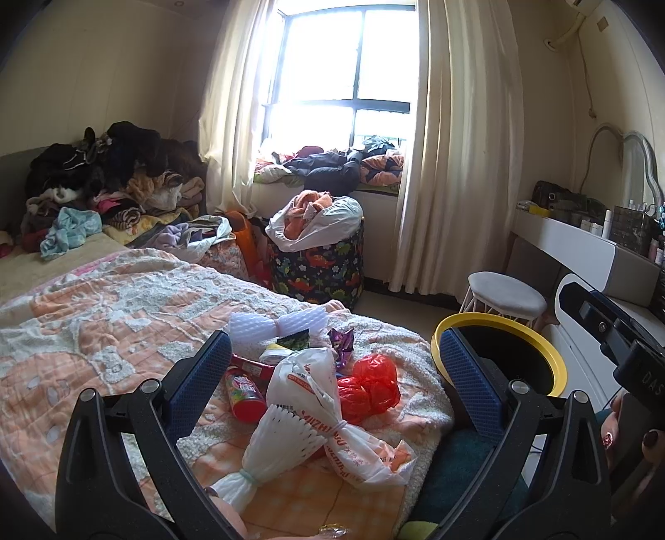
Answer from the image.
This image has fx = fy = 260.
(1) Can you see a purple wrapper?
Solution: yes
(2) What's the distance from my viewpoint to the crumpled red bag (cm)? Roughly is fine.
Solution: 26
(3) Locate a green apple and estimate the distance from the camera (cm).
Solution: green apple not found
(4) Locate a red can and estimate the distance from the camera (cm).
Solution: (243,393), 21 cm
